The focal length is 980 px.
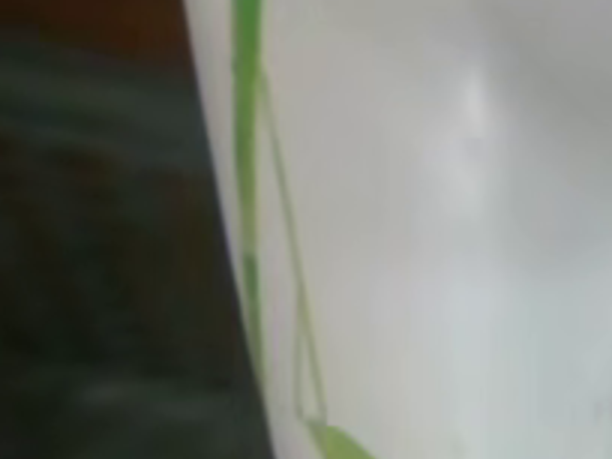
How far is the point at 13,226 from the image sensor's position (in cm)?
43.6

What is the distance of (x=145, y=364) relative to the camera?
538mm

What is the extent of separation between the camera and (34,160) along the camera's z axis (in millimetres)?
383

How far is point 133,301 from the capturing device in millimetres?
472

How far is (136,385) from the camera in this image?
1.819 ft

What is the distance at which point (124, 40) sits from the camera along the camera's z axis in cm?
71.3

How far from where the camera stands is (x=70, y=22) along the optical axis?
28.46 inches
